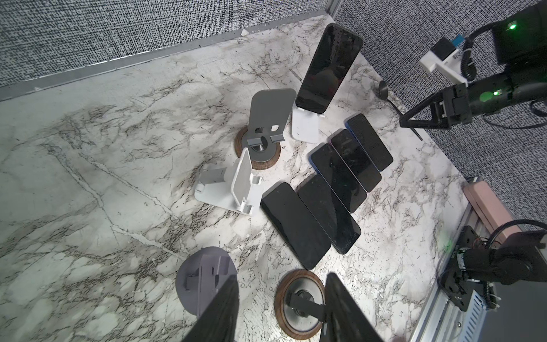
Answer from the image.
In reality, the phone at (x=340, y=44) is 6.9 cm wide.
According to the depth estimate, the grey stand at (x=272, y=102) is 27.4 cm from the camera.
